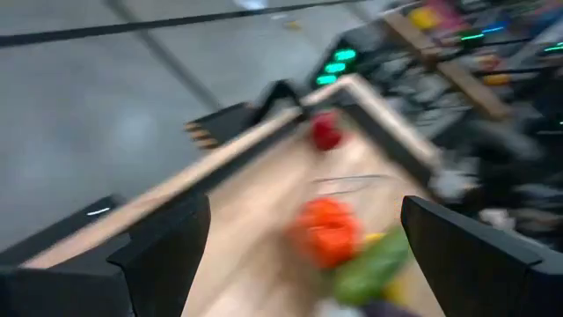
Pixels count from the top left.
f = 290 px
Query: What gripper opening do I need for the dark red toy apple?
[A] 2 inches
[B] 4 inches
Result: A
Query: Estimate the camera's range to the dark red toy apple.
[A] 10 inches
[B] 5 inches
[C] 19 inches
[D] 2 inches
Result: C
